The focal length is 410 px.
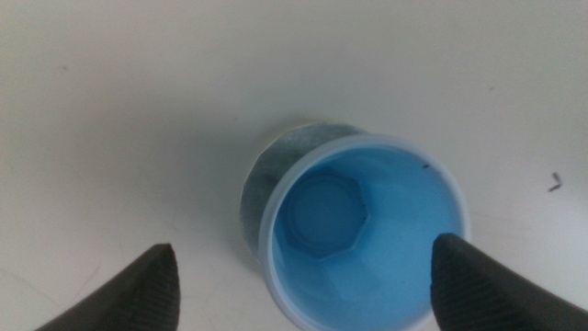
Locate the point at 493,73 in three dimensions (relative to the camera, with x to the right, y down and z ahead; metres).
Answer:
(0.106, -0.051, 0.227)

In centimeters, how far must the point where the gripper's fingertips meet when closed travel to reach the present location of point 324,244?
9.3

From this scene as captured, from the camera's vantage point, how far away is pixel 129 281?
9.3cm

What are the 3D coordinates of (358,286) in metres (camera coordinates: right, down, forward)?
(0.028, 0.055, 0.193)

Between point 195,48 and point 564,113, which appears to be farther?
point 564,113

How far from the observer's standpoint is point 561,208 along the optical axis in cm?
23.0

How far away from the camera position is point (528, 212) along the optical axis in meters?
0.228

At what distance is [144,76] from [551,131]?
21.8 cm

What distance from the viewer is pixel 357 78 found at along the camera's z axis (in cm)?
21.7

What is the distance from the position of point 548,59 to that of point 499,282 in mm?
192

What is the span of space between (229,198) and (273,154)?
0.102ft

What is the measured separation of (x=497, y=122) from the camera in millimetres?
227

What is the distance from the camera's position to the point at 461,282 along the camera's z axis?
10.0cm

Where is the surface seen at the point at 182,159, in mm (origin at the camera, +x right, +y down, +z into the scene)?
(-58, -4, 206)

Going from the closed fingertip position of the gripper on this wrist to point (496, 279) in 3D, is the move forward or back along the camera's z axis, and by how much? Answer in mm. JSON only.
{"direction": "back", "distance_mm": 30}

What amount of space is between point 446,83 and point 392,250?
0.094 meters

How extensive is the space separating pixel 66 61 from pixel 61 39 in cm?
1.0

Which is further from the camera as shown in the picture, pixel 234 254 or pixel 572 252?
pixel 572 252

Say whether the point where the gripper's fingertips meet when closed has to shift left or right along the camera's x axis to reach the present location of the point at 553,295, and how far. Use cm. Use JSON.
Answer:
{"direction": "right", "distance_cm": 4.7}

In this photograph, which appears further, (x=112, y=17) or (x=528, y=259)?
(x=528, y=259)

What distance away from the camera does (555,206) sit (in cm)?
22.9

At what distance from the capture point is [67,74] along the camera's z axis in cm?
19.9

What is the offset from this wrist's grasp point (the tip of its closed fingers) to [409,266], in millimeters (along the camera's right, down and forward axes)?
(47, 17, 73)

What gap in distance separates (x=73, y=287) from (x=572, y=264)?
0.262 metres

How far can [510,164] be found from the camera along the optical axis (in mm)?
227
